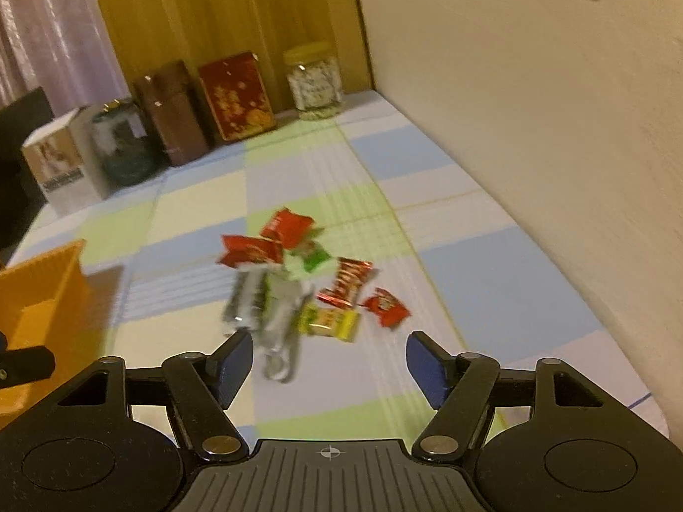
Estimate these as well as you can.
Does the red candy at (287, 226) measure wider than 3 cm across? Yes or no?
Yes
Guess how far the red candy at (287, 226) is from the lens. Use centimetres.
41.4
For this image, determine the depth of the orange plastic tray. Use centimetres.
44.4
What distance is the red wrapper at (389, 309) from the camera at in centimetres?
31.3
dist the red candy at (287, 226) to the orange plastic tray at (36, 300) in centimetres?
42.3
